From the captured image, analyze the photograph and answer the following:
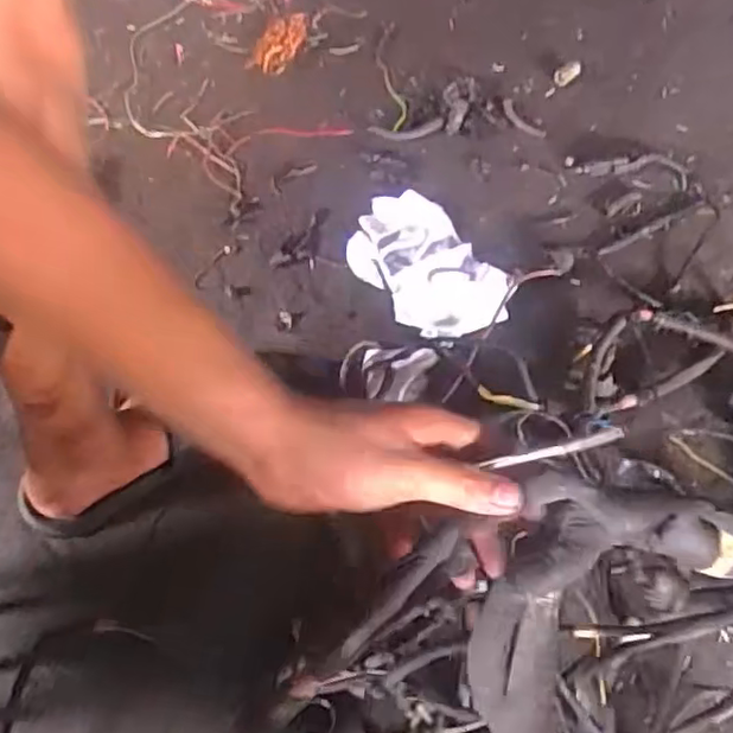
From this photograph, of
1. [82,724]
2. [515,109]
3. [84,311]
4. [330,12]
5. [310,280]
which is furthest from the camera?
[330,12]

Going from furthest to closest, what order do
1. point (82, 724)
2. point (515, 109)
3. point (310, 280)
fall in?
point (515, 109) → point (310, 280) → point (82, 724)

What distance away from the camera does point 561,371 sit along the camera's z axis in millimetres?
828

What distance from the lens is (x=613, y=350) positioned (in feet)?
2.598

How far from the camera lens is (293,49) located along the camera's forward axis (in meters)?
1.064

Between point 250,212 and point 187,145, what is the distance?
0.151 meters

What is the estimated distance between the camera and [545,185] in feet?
3.139

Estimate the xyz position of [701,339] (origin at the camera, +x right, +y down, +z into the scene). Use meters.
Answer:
(0.379, -0.030, 0.817)

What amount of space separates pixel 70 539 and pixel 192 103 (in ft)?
2.074

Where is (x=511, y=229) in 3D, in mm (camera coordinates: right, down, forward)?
(187, -176, 928)

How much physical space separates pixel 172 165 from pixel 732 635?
2.878 feet

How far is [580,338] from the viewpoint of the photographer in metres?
0.831

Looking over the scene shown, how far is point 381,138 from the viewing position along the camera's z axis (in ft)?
3.287

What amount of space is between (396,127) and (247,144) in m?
0.209

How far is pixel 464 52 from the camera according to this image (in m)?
1.075

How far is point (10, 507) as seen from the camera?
784 mm

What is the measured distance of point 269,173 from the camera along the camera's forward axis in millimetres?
980

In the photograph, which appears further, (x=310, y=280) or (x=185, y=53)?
(x=185, y=53)

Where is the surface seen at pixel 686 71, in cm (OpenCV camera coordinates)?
(45.8, -42.2, 103.5)

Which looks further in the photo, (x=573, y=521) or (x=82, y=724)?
(x=82, y=724)

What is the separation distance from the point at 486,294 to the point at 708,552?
0.484 metres

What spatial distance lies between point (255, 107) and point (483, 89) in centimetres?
32.6
